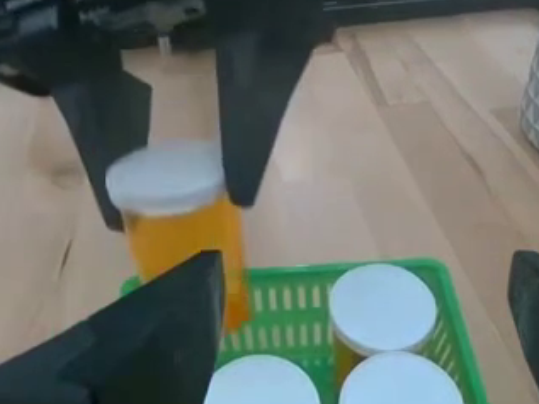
To put the white cap at (381,299) on the opposite side of the pill bottle at (165,180) in the camera's view, should it be moved left or right? Left
Pulling a string tight with the white cap at (381,299) as the anchor and the pill bottle at (165,180) as the far end, which way does it stretch in the image, right or left? Left
If y coordinates were measured upward from the bottom edge of the photo, which of the white cap at (381,299) or the pill bottle at (165,180) would have the smaller y? The white cap
If a loop walks image rows from top to bottom, which of the pill bottle at (165,180) or the white cap at (381,299) does it hit last? The white cap
